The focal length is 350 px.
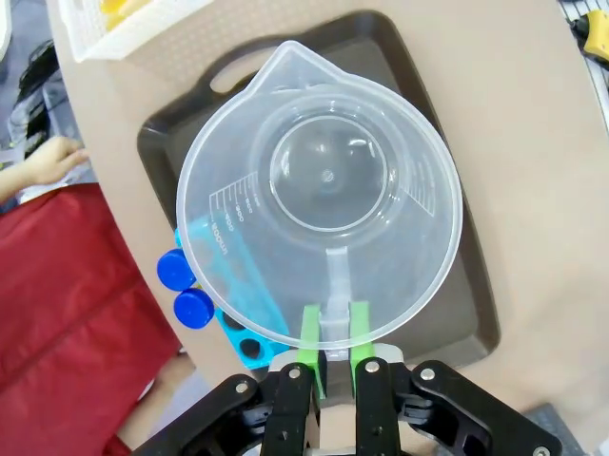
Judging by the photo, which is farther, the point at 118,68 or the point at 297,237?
the point at 118,68

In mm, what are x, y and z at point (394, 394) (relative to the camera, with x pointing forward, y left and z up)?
(93, -26, -48)

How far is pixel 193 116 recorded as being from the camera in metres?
0.340

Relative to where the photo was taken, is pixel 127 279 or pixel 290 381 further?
pixel 127 279

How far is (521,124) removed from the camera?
0.983 ft

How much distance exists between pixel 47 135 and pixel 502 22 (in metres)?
1.633

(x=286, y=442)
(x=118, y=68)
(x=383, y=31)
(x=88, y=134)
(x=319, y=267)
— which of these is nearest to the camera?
(x=286, y=442)

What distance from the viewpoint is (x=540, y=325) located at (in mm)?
354

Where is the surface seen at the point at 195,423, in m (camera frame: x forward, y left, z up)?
(0.084, 0.032, -0.054)

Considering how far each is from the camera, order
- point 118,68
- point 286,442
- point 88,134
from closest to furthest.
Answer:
1. point 286,442
2. point 118,68
3. point 88,134

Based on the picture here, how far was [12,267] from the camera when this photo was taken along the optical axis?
317 mm

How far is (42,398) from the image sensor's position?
0.965 feet

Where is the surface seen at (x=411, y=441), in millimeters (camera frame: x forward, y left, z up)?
(427, -152, -305)

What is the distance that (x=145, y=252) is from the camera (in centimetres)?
39.6

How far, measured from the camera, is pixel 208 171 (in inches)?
4.68

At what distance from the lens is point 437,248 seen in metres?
0.119

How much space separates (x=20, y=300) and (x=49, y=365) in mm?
87

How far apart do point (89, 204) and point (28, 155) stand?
121.7 centimetres

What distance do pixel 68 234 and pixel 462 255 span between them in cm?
49.2

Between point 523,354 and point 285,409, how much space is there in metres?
0.414

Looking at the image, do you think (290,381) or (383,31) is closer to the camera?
(290,381)

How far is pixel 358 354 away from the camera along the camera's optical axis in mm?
111

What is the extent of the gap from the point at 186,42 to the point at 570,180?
0.451 m
